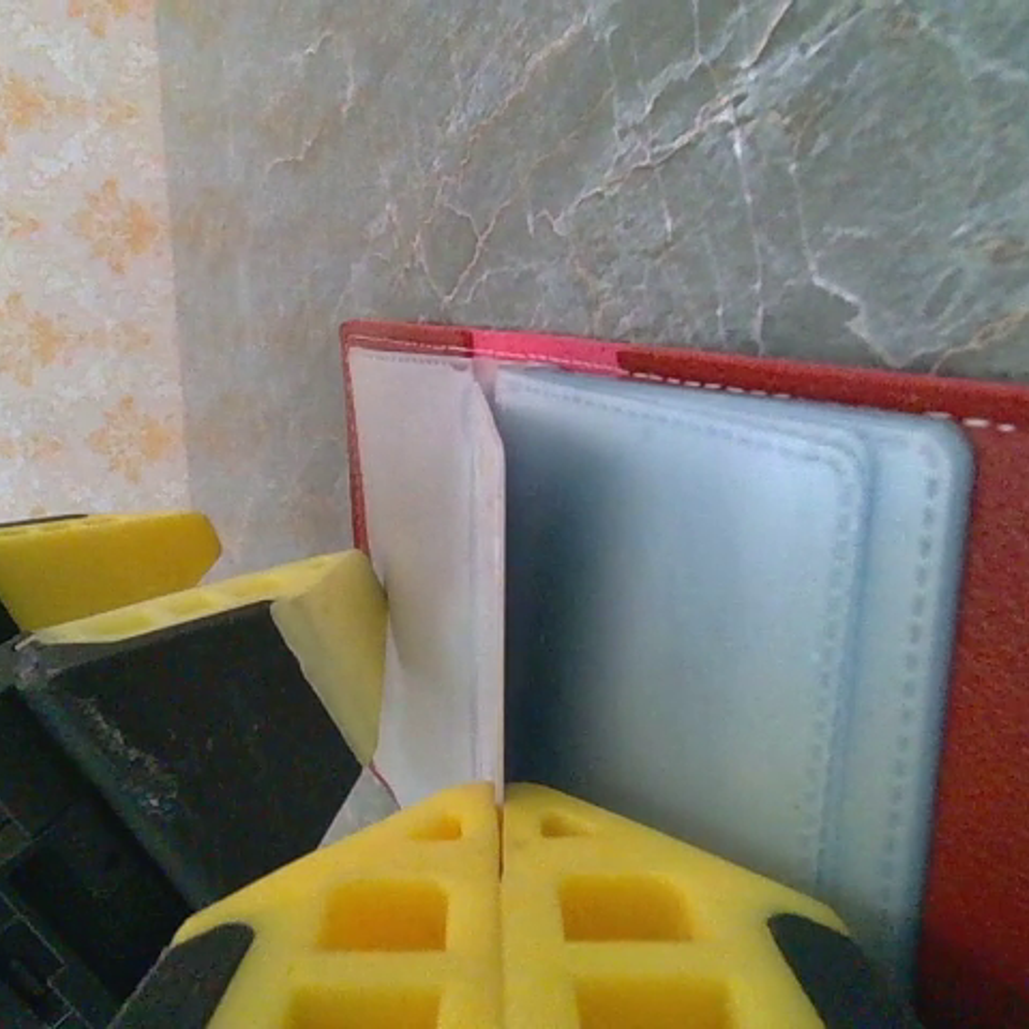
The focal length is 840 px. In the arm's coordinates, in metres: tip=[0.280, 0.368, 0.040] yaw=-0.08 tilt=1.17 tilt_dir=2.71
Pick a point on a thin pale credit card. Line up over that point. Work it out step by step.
Thin pale credit card: at (440, 558)
Spot straight below the gripper: (632, 793)
Gap right in the picture ≈ -0.058 m
Gap up in the picture ≈ 0.018 m
Picture right, in the arm's axes = (cos(yaw), sin(yaw)) = (cos(-0.08), sin(-0.08)) = (0.997, -0.080)
Picture up, in the arm's axes = (-sin(yaw), cos(yaw)) = (0.080, 0.997)
Move = gap right * picture right + gap up * picture up = -0.058 * (0.997, -0.080) + 0.018 * (0.080, 0.997) = (-0.056, 0.023) m
Goal = tip + move = (0.280, 0.368) + (-0.056, 0.023) = (0.224, 0.391) m
Distance to move = sqrt((-0.056)^2 + 0.023^2) = 0.061 m
Lined up before moving (within 0.02 m)? 0.061 >= 0.02, so no
